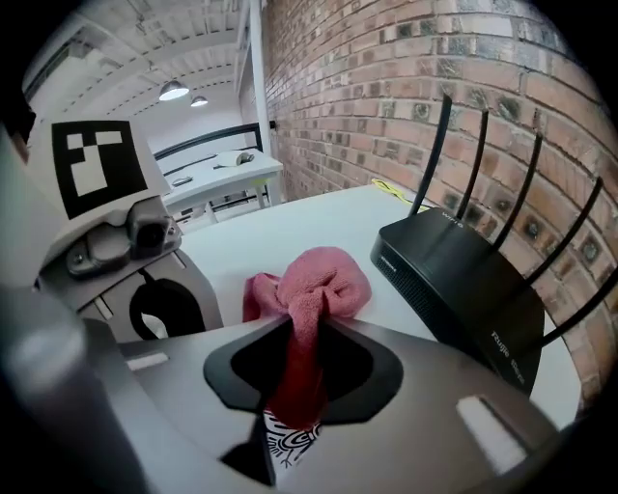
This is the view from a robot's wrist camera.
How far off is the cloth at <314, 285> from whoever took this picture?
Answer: roughly 10.5 centimeters
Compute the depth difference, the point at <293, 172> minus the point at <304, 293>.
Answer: roughly 107.7 centimeters
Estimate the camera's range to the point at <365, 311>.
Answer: roughly 13.7 centimeters
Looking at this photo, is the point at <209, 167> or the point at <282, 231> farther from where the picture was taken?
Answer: the point at <209, 167>
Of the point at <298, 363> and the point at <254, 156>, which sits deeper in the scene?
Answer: the point at <254, 156>
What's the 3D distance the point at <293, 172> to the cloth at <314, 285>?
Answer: roughly 125.8 centimeters
